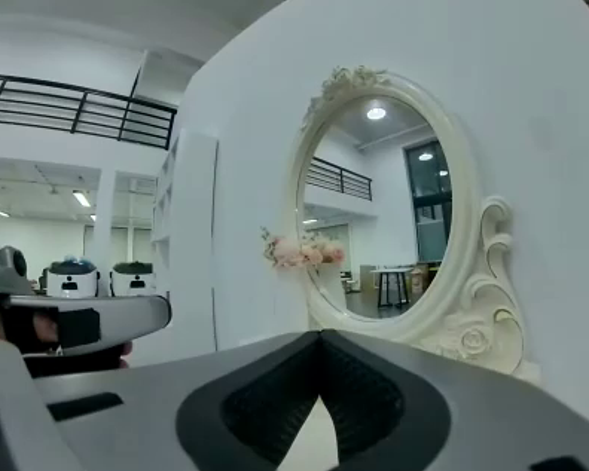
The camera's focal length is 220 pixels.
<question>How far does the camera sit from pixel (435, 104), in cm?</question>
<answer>Maybe 33.5 cm.</answer>
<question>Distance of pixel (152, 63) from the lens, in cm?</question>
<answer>Close to 350.8 cm.</answer>
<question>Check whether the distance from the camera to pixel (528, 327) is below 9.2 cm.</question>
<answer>no</answer>
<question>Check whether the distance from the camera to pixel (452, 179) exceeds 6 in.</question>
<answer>yes</answer>
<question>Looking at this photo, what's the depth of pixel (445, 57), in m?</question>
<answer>About 0.329 m.</answer>
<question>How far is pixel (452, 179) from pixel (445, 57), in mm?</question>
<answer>Straight line: 283 mm.</answer>
